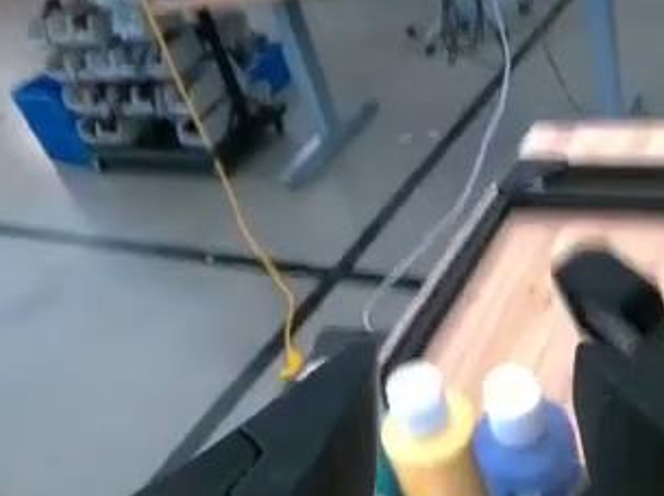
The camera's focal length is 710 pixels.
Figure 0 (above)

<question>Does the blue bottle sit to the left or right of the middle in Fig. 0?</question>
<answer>right</answer>
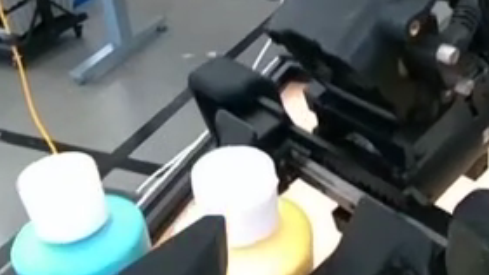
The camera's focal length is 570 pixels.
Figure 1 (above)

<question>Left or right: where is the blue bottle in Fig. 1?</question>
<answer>left</answer>
